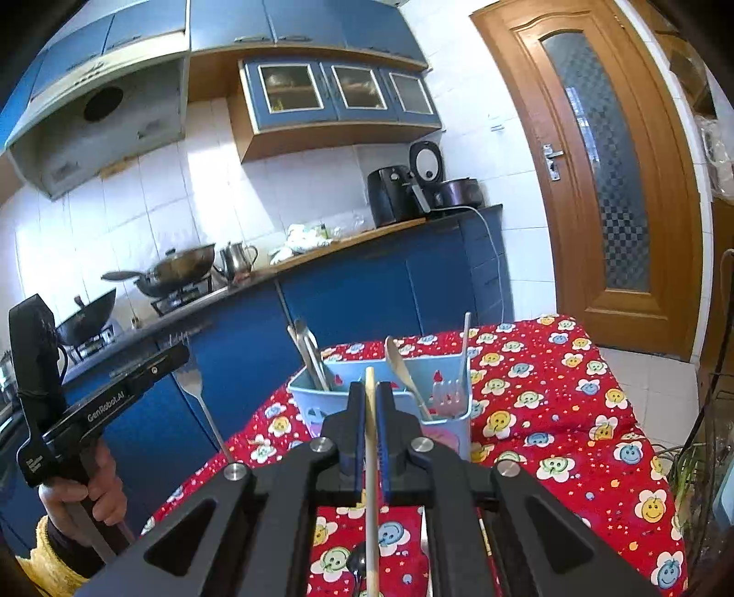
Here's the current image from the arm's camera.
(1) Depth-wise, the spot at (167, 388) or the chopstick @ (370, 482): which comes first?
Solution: The chopstick @ (370, 482).
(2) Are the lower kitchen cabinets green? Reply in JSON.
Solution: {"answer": "no", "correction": "The lower kitchen cabinets are blue."}
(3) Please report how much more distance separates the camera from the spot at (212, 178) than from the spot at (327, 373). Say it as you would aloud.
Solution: Sixty-seven centimetres.
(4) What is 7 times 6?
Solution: Seven times six is 42.
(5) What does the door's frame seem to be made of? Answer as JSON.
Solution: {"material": "wood"}
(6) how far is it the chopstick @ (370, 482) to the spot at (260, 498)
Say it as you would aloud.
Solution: Five centimetres.
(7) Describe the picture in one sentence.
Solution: In a kitchen, a black gripper holds a thin stick in front of a container of utensils on a table with a smiley-flower cloth, while a person's hand holds another gripper at the left.
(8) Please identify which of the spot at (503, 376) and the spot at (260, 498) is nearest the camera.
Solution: The spot at (260, 498).
